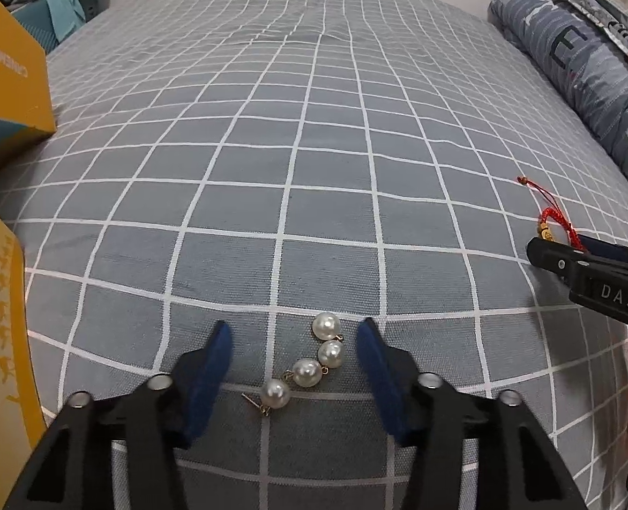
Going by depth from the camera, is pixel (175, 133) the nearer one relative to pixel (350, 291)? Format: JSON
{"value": false}
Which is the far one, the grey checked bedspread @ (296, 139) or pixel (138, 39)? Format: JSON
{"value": "pixel (138, 39)"}
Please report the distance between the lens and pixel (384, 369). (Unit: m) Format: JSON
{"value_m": 0.085}
